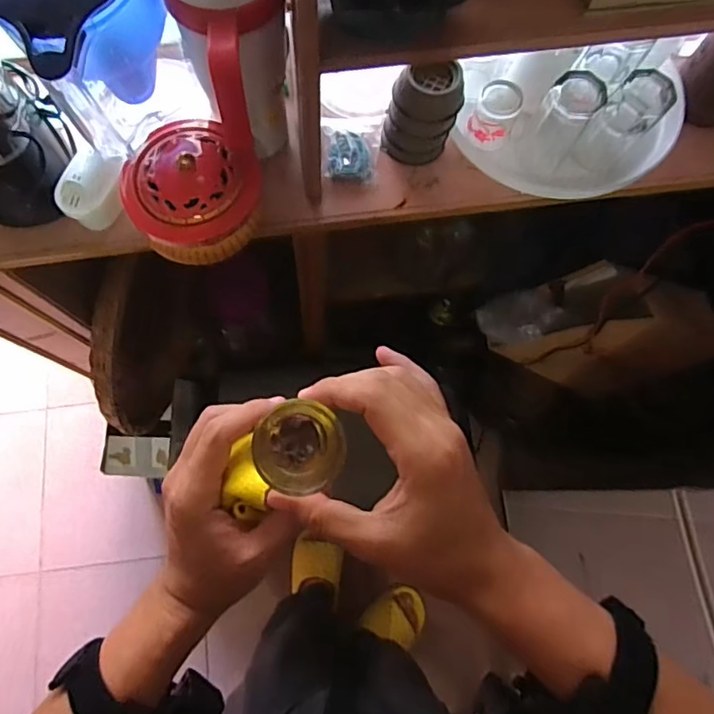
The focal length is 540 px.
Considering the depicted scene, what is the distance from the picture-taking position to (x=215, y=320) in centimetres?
105.6

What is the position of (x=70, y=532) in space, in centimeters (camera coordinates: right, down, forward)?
(-71.2, 43.0, 132.4)

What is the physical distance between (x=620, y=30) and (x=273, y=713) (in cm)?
71.0

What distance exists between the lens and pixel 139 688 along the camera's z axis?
330 mm

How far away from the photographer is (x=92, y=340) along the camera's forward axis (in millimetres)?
788

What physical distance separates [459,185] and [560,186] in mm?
120

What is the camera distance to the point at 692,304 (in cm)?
105.3

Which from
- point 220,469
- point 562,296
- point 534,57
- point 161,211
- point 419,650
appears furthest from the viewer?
point 419,650

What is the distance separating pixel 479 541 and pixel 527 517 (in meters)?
1.00

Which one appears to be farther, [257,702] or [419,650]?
[419,650]

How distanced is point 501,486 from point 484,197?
3.341 feet

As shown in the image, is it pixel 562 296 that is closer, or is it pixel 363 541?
pixel 363 541

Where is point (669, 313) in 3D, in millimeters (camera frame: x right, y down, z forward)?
(581, -87, 1069)

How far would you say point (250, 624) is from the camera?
1297 mm

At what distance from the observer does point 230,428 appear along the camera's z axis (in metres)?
0.33

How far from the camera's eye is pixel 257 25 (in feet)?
1.34

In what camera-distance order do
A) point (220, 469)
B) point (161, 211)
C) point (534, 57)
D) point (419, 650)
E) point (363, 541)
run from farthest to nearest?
point (419, 650), point (534, 57), point (161, 211), point (220, 469), point (363, 541)

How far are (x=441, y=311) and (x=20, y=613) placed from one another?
1.21 metres

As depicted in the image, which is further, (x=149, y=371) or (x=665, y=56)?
(x=149, y=371)

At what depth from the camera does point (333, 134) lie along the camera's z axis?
602mm

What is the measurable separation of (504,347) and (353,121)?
0.57 meters

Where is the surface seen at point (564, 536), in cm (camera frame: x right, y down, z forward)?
(37.6, 32.4, 107.9)

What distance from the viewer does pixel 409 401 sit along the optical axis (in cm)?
30.9
